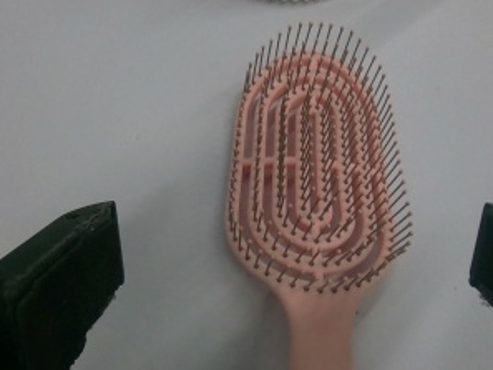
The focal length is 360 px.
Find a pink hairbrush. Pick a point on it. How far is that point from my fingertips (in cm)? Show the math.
Where the fingertips would meet: at (294, 214), depth ≈ 11.4 cm
Pink hairbrush: at (319, 211), depth ≈ 14.8 cm
Forward = object depth − fingertip depth = 14.8 − 11.4 = 3.4 cm
Right of the fingertips ≈ 1.3 cm
Down from the fingertips ≈ 0.1 cm
Distance = √(forward² + right² + down²) = √(3.4² + 1.3² + 0.1²) = 3.6 cm
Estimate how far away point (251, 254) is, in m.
0.138
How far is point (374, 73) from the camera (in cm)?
20.4
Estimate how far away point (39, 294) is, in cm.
6.0
